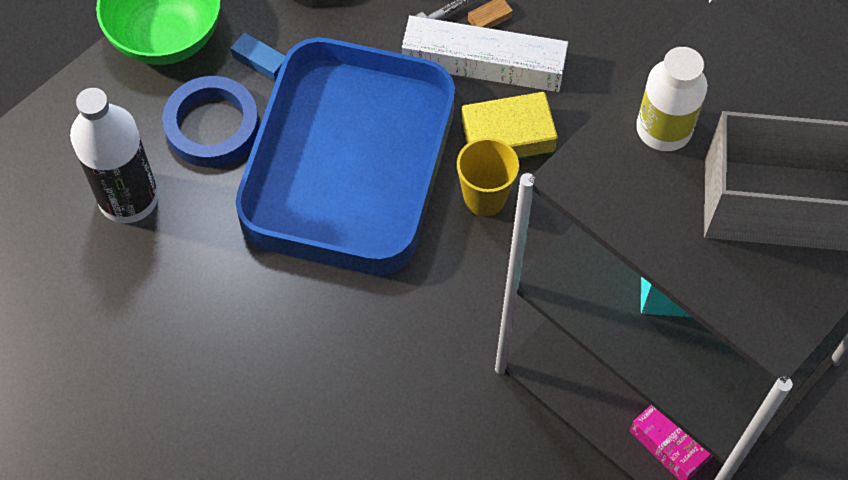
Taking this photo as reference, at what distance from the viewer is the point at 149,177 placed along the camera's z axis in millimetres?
1565

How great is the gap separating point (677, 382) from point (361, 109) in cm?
55.1

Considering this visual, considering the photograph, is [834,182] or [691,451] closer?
[834,182]

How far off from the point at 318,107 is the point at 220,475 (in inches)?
17.53

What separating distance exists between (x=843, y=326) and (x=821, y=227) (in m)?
0.252

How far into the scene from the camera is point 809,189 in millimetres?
1146

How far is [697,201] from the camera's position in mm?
1144

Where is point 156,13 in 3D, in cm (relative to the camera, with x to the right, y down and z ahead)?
(-31.9, -27.0, 171.9)

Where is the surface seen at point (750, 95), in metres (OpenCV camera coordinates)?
(0.269, -0.119, 1.188)

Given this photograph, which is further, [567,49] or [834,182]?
[567,49]

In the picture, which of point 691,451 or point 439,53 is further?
point 439,53

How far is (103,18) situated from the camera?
5.462ft

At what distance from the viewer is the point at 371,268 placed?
1559 millimetres

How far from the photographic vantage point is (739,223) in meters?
1.103

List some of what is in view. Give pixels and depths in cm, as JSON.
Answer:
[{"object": "sponge", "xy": [513, 124], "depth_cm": 161.4}, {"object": "block", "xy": [258, 55], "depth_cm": 167.9}]

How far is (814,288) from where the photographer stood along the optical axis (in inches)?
43.73

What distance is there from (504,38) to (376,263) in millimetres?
317

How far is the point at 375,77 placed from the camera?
168.2 centimetres
